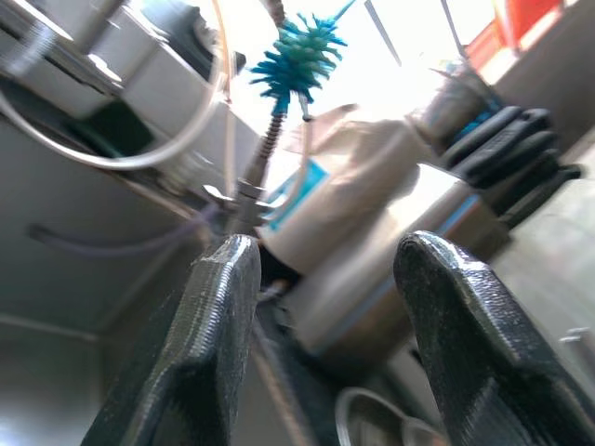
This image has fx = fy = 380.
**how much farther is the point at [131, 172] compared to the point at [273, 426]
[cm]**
12.1 cm

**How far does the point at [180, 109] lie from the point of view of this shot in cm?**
44.5 cm

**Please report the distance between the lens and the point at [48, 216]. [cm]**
38.8 cm

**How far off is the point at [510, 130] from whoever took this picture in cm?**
40.0 cm

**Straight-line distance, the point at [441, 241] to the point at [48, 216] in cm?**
42.5 cm

